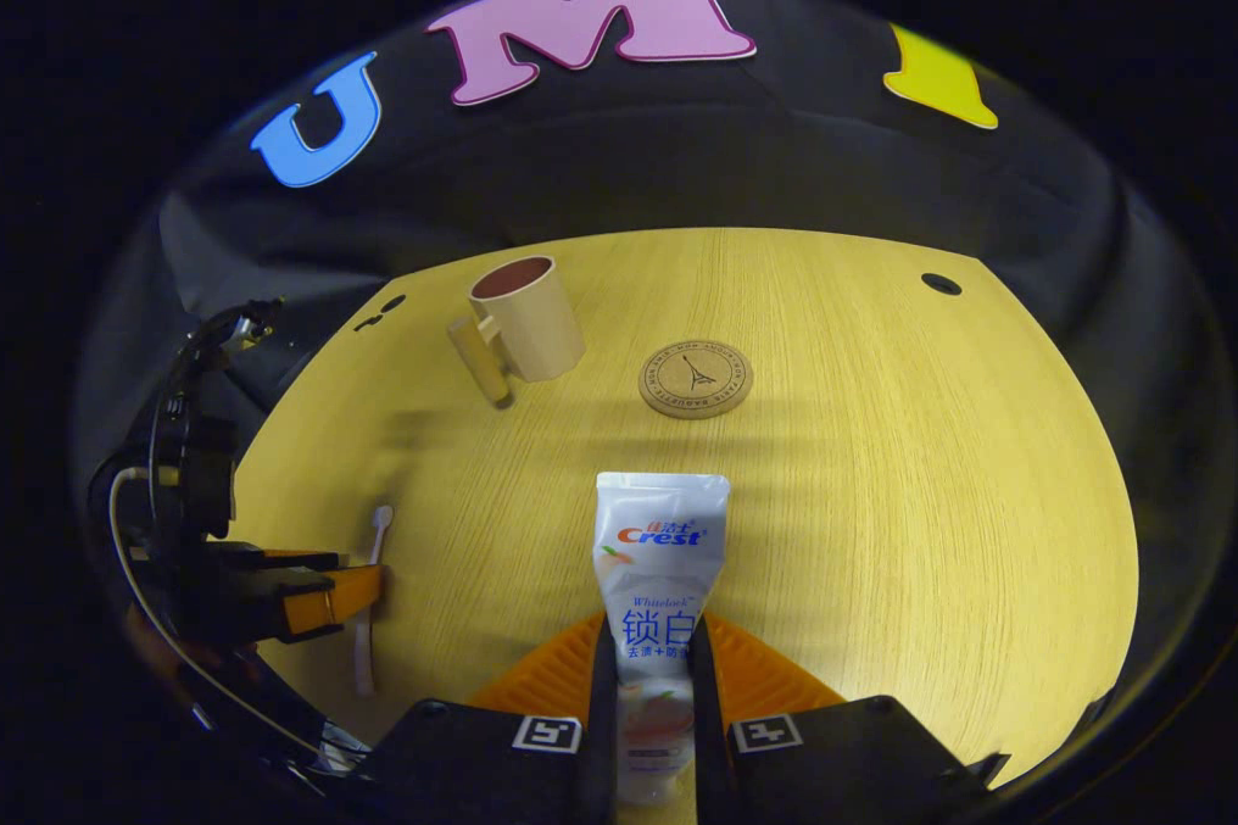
What does the coaster measure across?
Answer:
about 0.090 meters
Kindly provide the distance between the toothbrush near (364, 658) and the cup near (527, 321).
Answer:
about 0.341 meters
